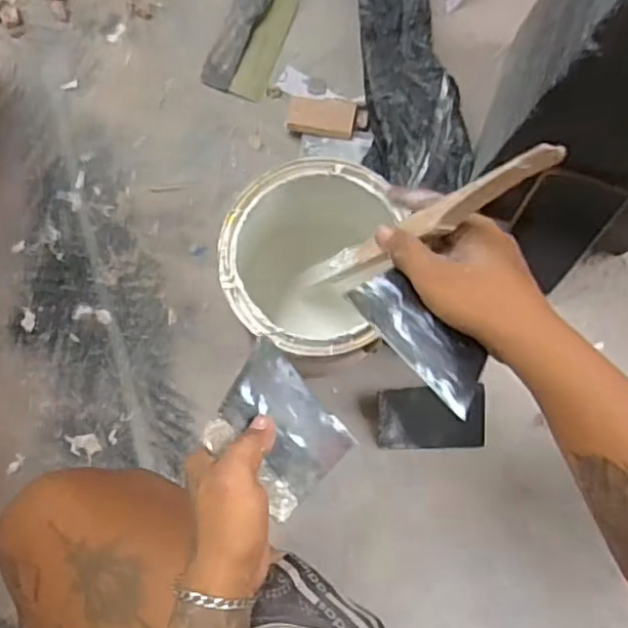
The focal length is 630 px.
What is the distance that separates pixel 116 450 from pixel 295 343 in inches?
12.39

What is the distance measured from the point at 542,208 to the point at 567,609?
0.448 m

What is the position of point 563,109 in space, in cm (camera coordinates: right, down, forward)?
(23.9, -19.3, 66.1)

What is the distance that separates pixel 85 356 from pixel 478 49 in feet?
1.984

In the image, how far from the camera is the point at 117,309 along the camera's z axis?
0.731 metres

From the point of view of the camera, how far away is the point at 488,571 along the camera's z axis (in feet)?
2.338

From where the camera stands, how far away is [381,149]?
0.732 metres

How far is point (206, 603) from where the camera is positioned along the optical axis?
347 mm

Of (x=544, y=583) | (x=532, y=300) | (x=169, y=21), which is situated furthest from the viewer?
(x=169, y=21)

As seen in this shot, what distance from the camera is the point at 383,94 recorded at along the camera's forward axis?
0.742 metres

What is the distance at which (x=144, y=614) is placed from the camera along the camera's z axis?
397mm

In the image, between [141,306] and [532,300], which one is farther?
[141,306]

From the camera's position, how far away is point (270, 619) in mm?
399

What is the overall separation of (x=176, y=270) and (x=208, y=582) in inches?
17.85

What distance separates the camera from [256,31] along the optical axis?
801 mm

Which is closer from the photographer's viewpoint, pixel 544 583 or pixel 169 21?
pixel 544 583

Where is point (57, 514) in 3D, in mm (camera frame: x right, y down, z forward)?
(-200, 157, 456)

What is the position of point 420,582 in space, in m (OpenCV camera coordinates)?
(0.122, 0.315, 0.707)

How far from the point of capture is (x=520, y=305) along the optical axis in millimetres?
412

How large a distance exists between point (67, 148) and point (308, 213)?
0.310 metres

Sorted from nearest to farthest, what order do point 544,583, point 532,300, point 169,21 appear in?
point 532,300
point 544,583
point 169,21

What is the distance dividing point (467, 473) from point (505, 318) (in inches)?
14.04
